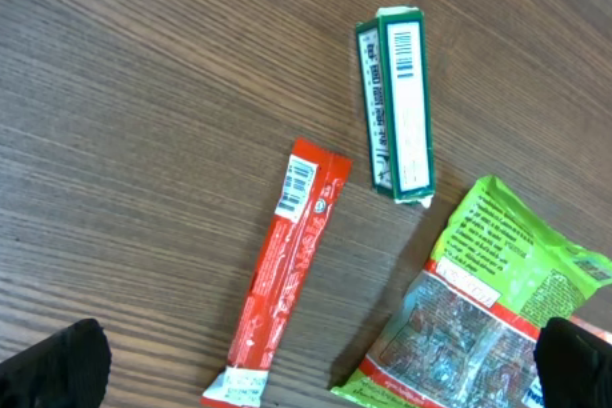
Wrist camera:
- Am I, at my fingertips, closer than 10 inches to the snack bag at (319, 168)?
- Yes.
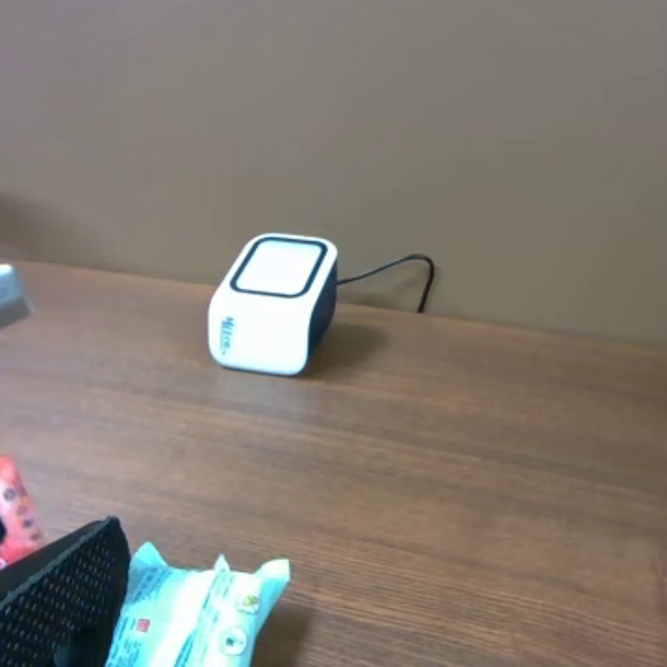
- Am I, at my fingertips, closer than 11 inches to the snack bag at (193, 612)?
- Yes.
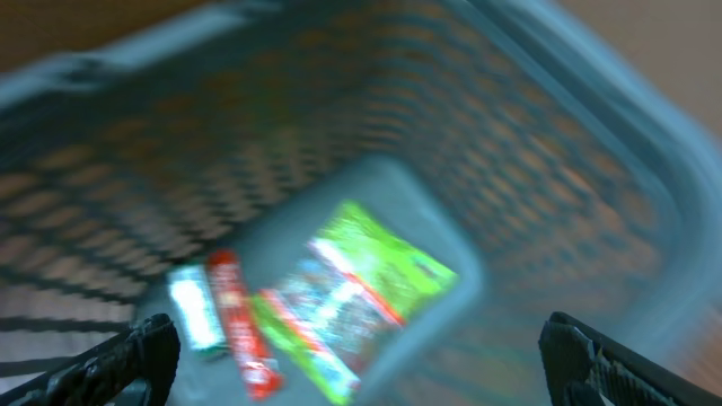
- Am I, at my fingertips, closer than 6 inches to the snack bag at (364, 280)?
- No.
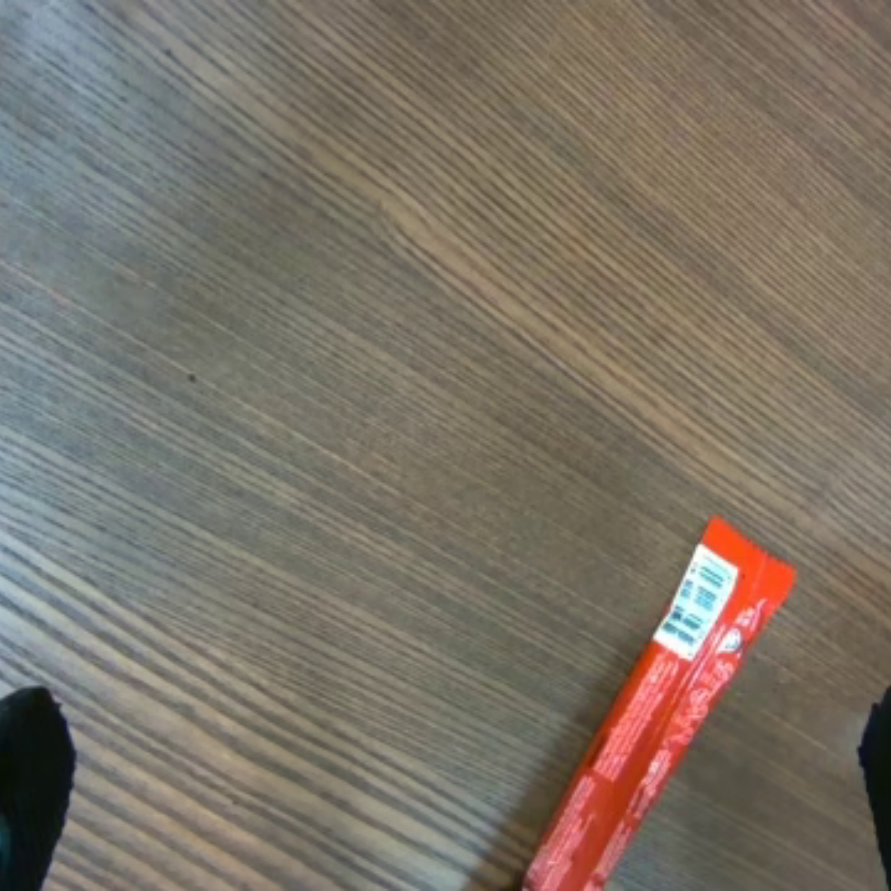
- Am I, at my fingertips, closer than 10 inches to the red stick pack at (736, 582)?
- Yes.
